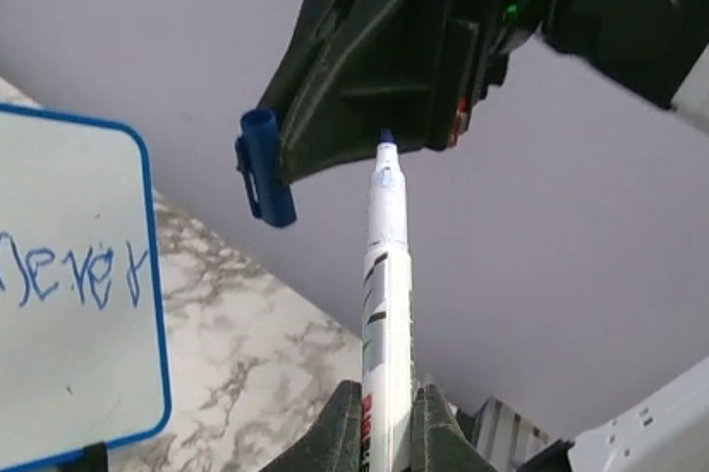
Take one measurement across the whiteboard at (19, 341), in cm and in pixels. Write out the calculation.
Actual span ≈ 21.0 cm
Edges: (19, 107), (19, 471)
Span in pixels = 471 − 107 = 364 px
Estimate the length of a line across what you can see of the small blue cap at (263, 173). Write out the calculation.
Actual span ≈ 3.6 cm
Edges: (251, 112), (274, 225)
Span in pixels = √((274 − 251)² + (225 − 112)²) = 115 px
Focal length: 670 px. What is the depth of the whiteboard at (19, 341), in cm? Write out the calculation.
Distance = focal length × actual span ÷ span in pixels = 670 × 21.0 ÷ 364 = 38.7 cm
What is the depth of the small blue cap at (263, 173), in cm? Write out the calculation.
Distance = focal length × actual span ÷ span in pixels = 670 × 3.6 ÷ 115 = 21.0 cm
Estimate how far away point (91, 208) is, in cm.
42.2
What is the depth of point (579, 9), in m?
0.304
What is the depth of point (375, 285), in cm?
13.6
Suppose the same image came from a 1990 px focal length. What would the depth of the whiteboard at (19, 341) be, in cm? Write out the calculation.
Distance = focal length × actual span ÷ span in pixels = 1990 × 21.0 ÷ 364 = 114.8 cm
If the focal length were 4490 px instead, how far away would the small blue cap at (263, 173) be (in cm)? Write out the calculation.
Distance = focal length × actual span ÷ span in pixels = 4490 × 3.6 ÷ 115 = 140.6 cm
